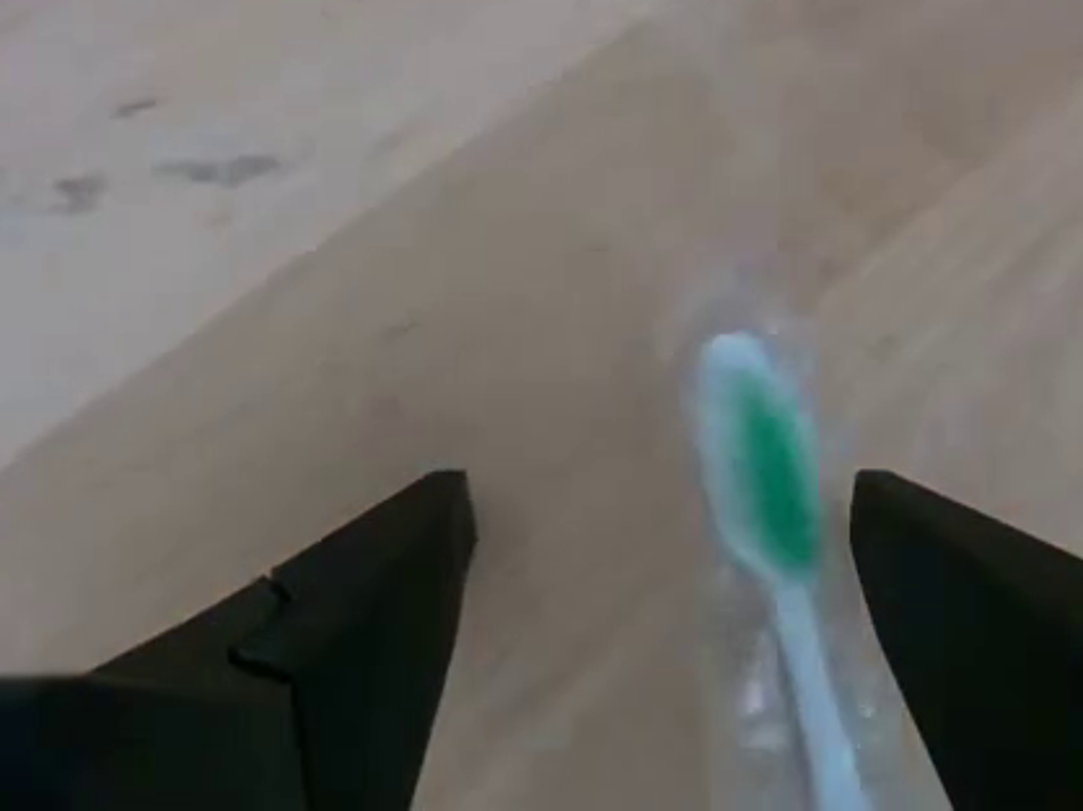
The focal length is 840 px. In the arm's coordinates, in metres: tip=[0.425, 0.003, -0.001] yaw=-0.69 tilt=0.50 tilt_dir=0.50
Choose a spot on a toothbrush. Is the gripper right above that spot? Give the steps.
Toothbrush: pixel (757, 452)
Where the gripper would land: (642, 496)
Error right in the picture ≈ 0.017 m
Error up in the picture ≈ 0.006 m
Picture right, in the arm's axes = (cos(yaw), sin(yaw)) = (cos(-0.69), sin(-0.69)) = (0.771, -0.637)
Picture up, in the arm's axes = (-sin(yaw), cos(yaw)) = (0.637, 0.771)
Move = error right * picture right + error up * picture up = 0.017 * (0.771, -0.637) + 0.006 * (0.637, 0.771) = (0.017, -0.006) m
New position = tip + move = (0.425, 0.003) + (0.017, -0.006) = (0.442, -0.003) m
Length of the move = sqrt(0.017^2 + (-0.006)^2) = 0.018 m
Lined up (within 0.02 m)? 0.018 < 0.02, so yes
